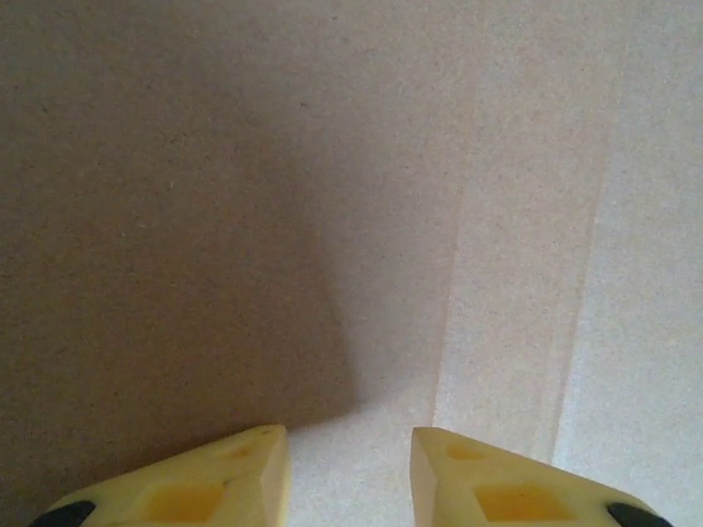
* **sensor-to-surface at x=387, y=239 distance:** 10.0 cm.
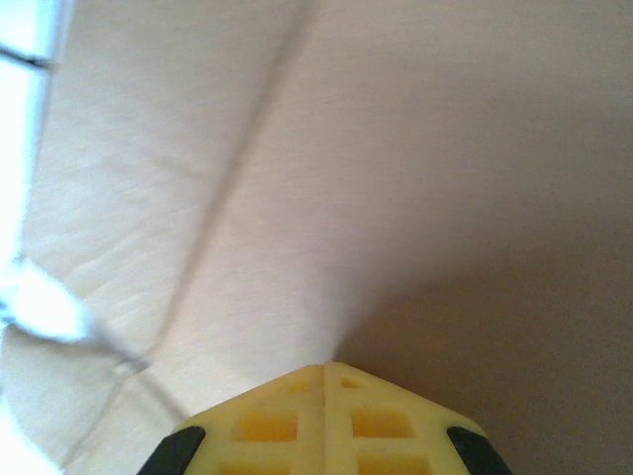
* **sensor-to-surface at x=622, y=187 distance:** 7.1 cm.
